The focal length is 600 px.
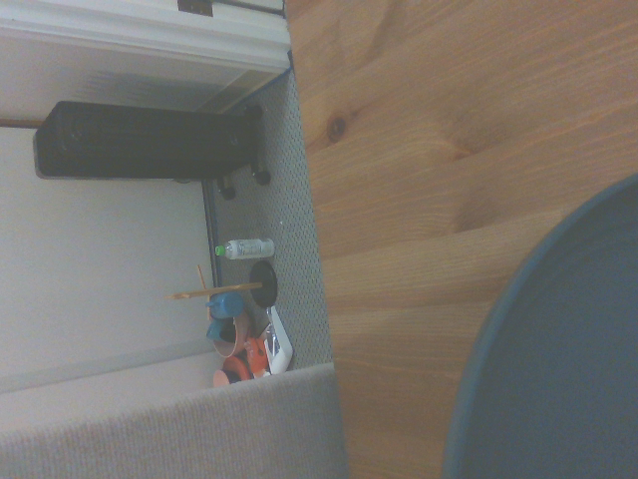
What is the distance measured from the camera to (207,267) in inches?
69.16

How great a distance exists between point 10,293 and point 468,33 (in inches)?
54.99

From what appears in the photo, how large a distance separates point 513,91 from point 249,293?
1.335 metres

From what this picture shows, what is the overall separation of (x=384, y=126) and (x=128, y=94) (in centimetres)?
124.5

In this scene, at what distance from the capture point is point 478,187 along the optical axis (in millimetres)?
361

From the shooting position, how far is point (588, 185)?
308 mm

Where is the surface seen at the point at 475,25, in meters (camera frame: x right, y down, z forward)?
(0.092, -0.127, 0.360)

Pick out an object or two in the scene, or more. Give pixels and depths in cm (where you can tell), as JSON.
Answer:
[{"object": "plate", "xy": [558, 358]}, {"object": "bottle", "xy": [244, 249], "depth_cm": 150.8}]

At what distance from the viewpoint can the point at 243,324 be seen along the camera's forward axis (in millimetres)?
1604

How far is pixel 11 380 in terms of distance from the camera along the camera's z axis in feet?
4.687

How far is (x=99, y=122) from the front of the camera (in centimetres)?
136.3

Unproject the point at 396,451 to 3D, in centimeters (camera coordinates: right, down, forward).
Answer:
(5.3, 14.7, 42.0)

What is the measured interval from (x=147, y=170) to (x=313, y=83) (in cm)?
111.6

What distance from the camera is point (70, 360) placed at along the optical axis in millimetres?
1506

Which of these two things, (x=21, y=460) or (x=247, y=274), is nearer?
(x=21, y=460)

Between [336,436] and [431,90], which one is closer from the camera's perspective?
[431,90]

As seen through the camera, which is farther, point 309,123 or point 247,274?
point 247,274

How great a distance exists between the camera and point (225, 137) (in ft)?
5.034
